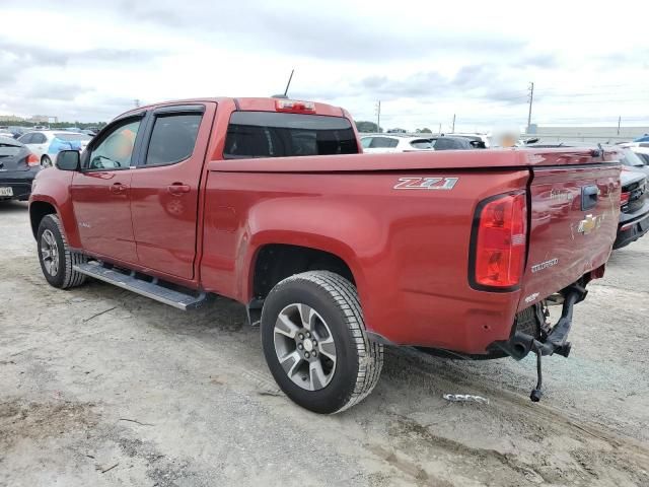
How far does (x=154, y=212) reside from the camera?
12.9ft

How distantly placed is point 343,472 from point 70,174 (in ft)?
13.0

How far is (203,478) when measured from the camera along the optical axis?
8.14 ft

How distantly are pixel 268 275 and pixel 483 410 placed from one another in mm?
1588

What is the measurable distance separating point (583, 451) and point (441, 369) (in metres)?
1.10

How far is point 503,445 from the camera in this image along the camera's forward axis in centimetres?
279

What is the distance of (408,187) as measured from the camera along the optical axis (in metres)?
2.45

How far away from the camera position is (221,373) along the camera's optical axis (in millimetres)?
3568

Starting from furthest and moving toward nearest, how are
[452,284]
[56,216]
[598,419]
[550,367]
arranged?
[56,216], [550,367], [598,419], [452,284]

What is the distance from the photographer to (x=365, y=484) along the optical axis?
96.5 inches

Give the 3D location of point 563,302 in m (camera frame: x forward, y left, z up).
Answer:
(3.21, -1.46, -0.36)

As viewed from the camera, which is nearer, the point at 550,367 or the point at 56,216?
the point at 550,367

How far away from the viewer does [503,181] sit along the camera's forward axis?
7.29 feet

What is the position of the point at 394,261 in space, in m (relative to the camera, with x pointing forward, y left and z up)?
(2.51, -0.34, -0.08)

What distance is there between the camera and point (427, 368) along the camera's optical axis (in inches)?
146

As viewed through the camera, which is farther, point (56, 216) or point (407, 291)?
point (56, 216)

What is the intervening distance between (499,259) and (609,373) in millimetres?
2070

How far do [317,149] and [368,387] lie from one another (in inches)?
84.0

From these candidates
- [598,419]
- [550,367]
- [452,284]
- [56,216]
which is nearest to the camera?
[452,284]

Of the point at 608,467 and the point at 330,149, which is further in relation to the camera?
the point at 330,149

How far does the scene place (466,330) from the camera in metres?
2.43

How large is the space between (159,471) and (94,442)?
463mm

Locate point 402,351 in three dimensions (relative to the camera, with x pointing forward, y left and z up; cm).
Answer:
(392, -58, -81)
